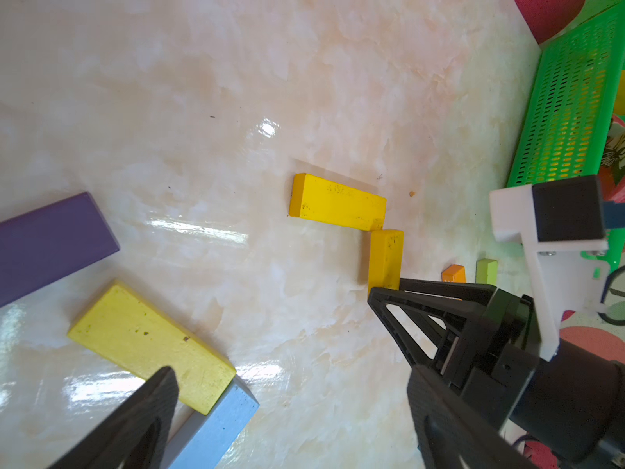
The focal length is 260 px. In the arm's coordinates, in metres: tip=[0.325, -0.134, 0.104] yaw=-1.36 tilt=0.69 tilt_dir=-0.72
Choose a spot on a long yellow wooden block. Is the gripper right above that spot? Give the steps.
Long yellow wooden block: pixel (386, 240)
Going straight down, the gripper lands at: (218, 304)
Gap right in the picture ≈ 0.133 m
Gap up in the picture ≈ 0.033 m
Picture right, in the arm's axes = (cos(yaw), sin(yaw)) = (cos(-1.36), sin(-1.36)) = (0.209, -0.978)
Picture up, in the arm's axes = (-sin(yaw), cos(yaw)) = (0.978, 0.209)
Move = gap right × picture right + gap up × picture up = 0.133 × (0.209, -0.978) + 0.033 × (0.978, 0.209) = (0.060, -0.123) m
New position = tip + move = (0.325, -0.134) + (0.060, -0.123) = (0.385, -0.257) m
Length of the move = √(0.060² + (-0.123)²) = 0.137 m
Lined up (within 0.02 m)? 0.137 ≥ 0.02, so no
